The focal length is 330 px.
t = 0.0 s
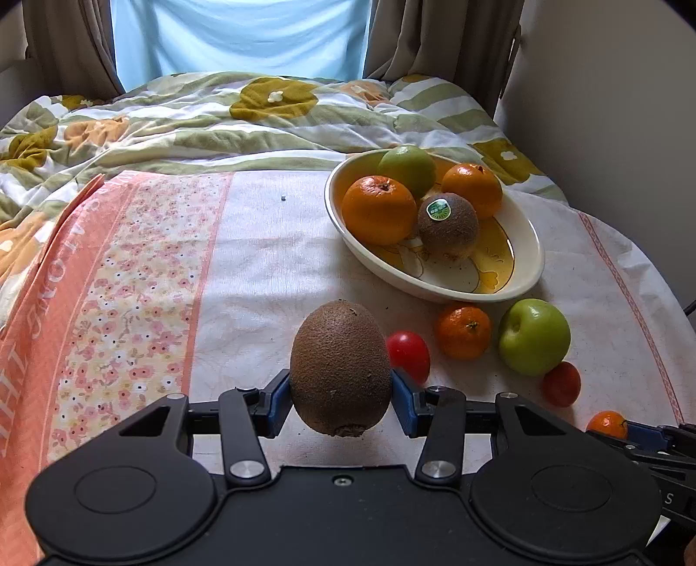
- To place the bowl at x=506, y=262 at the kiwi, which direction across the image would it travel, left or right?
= left
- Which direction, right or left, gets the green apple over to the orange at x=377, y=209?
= left
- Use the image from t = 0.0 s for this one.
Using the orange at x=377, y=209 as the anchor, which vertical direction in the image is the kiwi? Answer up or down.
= down
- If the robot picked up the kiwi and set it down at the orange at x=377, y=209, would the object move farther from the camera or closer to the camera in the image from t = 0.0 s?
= farther
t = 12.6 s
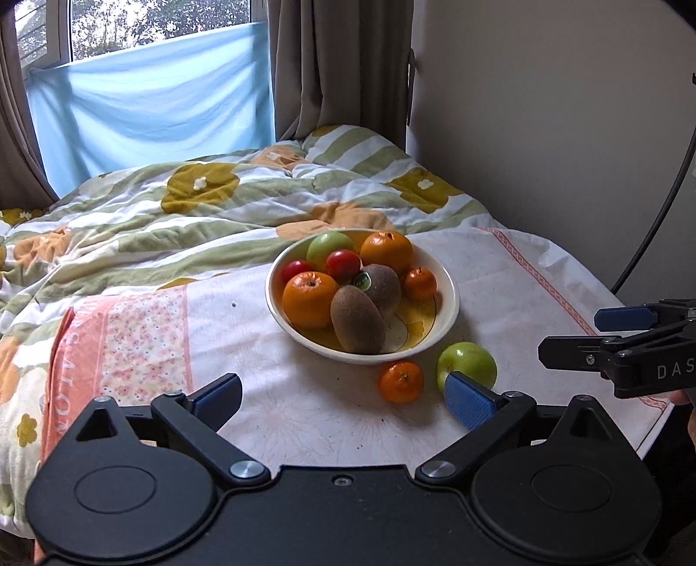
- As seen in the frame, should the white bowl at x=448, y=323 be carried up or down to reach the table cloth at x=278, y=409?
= down
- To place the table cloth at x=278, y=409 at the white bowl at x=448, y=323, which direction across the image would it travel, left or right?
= right
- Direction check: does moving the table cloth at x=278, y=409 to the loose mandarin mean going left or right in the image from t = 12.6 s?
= right
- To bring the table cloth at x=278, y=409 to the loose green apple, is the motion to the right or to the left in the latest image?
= right
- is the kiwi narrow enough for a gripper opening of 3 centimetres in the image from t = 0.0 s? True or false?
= false
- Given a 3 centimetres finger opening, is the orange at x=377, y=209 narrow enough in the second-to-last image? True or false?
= false
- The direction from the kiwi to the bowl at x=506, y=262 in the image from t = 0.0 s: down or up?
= up
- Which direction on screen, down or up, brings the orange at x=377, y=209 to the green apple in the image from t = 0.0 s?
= down
